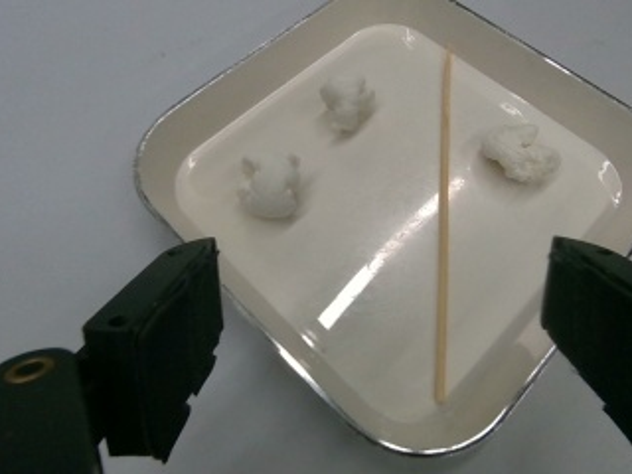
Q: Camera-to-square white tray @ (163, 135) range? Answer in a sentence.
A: The estimated depth of the square white tray @ (163, 135) from the camera is 0.160 metres.
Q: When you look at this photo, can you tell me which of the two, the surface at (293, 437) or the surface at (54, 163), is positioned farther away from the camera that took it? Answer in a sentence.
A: Of the pair the surface at (293, 437) and the surface at (54, 163), the one farther out is the surface at (54, 163).
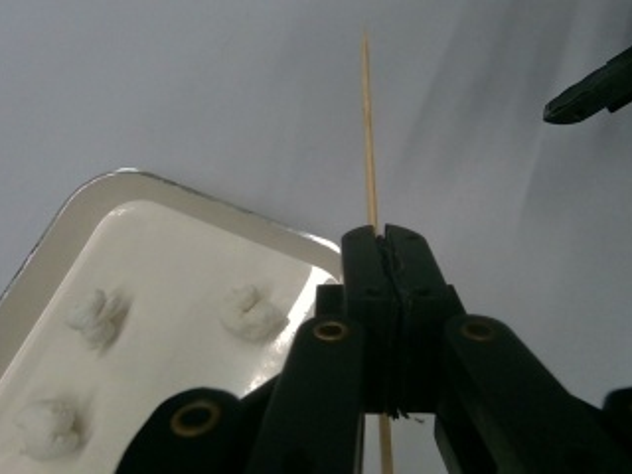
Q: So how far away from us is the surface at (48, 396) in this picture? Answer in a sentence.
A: The camera sees the surface at (48, 396) at a depth of 0.191 metres.
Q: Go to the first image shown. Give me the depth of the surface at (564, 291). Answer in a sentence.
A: The distance between the lens and the surface at (564, 291) is 0.086 metres.
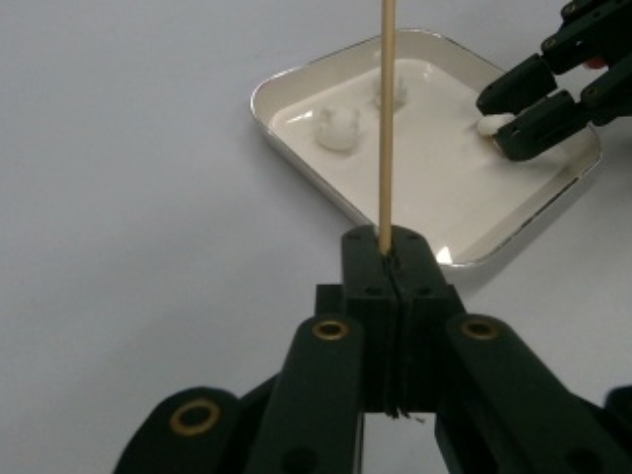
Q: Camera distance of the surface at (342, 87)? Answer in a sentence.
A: The distance between the lens and the surface at (342, 87) is 0.263 metres.
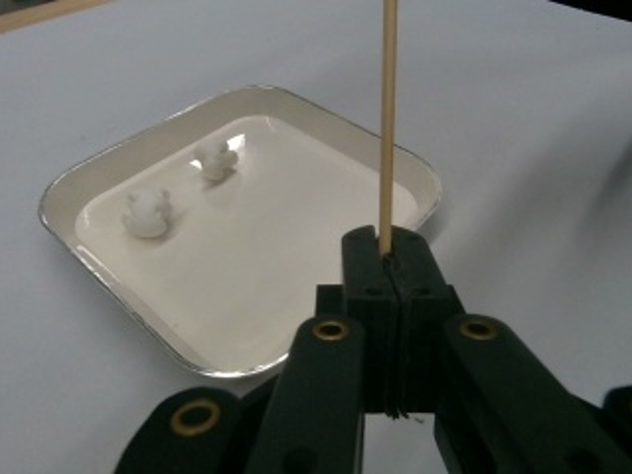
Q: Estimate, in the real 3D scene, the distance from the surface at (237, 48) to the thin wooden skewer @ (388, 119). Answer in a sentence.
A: A string stretched from the surface at (237, 48) to the thin wooden skewer @ (388, 119) would measure 0.283 metres.
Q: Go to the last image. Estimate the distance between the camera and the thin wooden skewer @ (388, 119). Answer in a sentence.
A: The image puts the thin wooden skewer @ (388, 119) at a depth of 0.099 metres.
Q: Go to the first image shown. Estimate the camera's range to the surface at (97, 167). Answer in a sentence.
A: From the lens, the surface at (97, 167) is about 0.175 metres away.
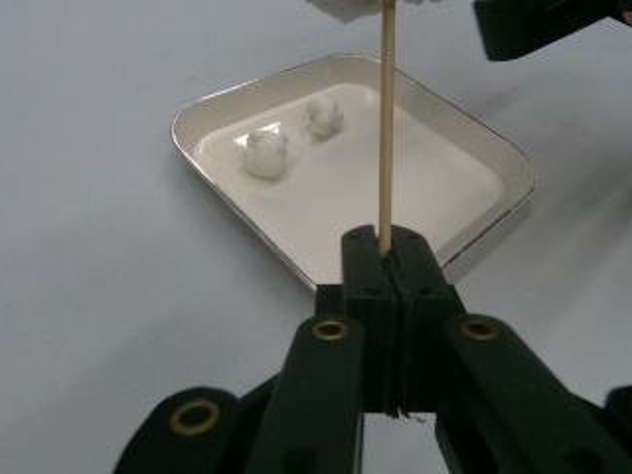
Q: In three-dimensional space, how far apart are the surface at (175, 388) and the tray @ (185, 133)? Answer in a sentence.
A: The surface at (175, 388) and the tray @ (185, 133) sit about 0.126 metres from each other.
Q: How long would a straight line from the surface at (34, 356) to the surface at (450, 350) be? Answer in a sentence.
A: distance from the surface at (34, 356) to the surface at (450, 350) is roughly 0.150 metres
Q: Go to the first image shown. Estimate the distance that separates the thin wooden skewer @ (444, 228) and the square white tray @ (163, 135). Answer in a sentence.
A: The estimated distance from the square white tray @ (163, 135) to the thin wooden skewer @ (444, 228) is 0.109 metres.
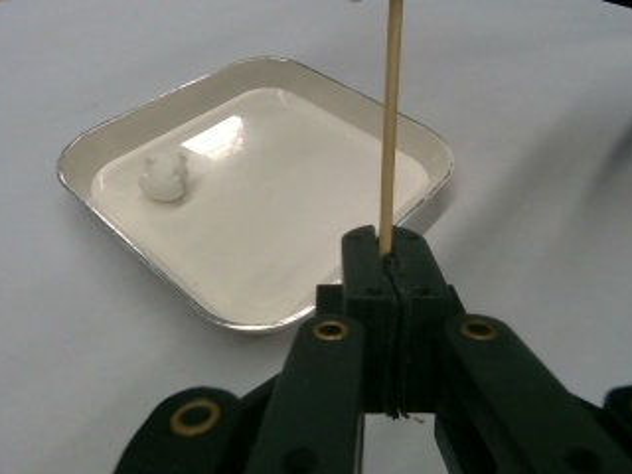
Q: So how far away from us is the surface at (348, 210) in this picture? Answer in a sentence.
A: In this image, the depth of the surface at (348, 210) is roughly 0.210 metres.
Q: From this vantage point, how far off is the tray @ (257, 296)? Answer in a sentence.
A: From the look of it, the tray @ (257, 296) is 0.178 metres from the camera.
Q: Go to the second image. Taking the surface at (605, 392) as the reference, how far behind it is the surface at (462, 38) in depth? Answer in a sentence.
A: Compared with the surface at (605, 392), the surface at (462, 38) is farther from the lens by 0.066 metres.
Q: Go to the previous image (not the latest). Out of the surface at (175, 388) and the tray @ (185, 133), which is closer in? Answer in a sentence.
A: Depth-wise, of the surface at (175, 388) and the tray @ (185, 133), the nearer is the surface at (175, 388).
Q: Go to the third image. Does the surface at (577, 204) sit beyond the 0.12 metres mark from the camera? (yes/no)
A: yes
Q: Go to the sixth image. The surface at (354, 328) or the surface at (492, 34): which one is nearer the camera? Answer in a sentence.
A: Of the surface at (354, 328) and the surface at (492, 34), the one in front from the camera's view is the surface at (354, 328).
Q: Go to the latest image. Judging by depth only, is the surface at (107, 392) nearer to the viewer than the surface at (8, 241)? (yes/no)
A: yes
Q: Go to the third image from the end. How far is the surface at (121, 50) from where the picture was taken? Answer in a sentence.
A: From the lens, the surface at (121, 50) is about 0.338 metres away.
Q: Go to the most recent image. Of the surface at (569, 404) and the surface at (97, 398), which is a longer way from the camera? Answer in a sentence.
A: Between the surface at (569, 404) and the surface at (97, 398), the greater distance from the camera belongs to the surface at (97, 398).
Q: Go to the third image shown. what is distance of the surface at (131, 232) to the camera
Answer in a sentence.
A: The range from the camera to the surface at (131, 232) is 0.194 metres.
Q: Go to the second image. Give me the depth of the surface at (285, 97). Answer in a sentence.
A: The distance from the camera to the surface at (285, 97) is 0.233 metres.
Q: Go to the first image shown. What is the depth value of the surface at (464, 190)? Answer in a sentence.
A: The surface at (464, 190) appears at a camera distance of 0.160 metres.
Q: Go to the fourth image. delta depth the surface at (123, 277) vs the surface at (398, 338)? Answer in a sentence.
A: Along the optical axis, the surface at (123, 277) is offset behind the surface at (398, 338) by 0.114 metres.
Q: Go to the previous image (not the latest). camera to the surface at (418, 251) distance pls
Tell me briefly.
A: The scene depth at the surface at (418, 251) is 0.093 metres.
